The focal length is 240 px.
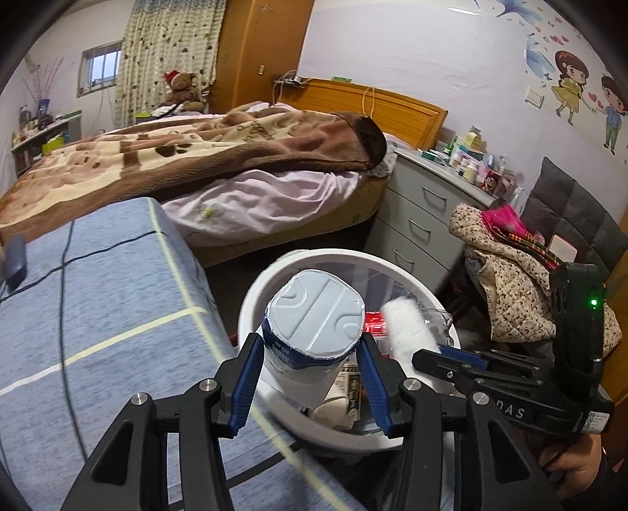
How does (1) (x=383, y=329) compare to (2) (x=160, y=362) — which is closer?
(2) (x=160, y=362)

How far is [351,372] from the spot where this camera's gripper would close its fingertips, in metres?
0.106

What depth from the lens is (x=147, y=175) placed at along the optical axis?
1.621ft

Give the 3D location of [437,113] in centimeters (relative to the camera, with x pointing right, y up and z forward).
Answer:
(61.1, 78.4, 85.6)

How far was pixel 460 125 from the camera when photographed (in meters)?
0.862

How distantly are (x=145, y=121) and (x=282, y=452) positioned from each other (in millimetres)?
2495

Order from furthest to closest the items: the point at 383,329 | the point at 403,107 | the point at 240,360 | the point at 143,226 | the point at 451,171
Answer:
1. the point at 403,107
2. the point at 451,171
3. the point at 143,226
4. the point at 383,329
5. the point at 240,360

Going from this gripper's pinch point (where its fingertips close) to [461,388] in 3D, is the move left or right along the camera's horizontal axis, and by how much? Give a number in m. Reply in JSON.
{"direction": "right", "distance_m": 0.096}

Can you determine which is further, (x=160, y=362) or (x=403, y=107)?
(x=403, y=107)

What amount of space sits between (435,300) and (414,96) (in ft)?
4.319

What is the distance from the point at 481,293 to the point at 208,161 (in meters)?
0.743

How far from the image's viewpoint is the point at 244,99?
1.510 metres

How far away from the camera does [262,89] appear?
4.964 ft

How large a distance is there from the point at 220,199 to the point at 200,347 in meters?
0.431

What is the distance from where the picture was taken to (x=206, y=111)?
74.81 inches

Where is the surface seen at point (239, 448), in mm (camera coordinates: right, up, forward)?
(-51, -123, 134)

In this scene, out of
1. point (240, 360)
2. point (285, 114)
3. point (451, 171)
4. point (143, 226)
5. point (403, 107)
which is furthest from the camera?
point (403, 107)

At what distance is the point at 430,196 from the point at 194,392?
86.0 cm

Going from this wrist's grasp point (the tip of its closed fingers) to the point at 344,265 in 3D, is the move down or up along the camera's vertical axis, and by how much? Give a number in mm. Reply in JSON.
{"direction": "up", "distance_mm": 48}

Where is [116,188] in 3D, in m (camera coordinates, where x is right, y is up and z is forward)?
(-0.482, 0.215, 0.423)

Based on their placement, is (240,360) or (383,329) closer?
(240,360)

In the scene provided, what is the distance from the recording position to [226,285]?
742 millimetres

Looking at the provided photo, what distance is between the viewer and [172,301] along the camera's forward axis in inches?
8.33

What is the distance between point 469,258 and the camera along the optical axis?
0.520m

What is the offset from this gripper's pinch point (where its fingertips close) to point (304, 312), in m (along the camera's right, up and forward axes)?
(-0.003, 0.018, -0.024)

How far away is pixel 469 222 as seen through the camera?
53.4 cm

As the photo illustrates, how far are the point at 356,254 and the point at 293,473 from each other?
259 millimetres
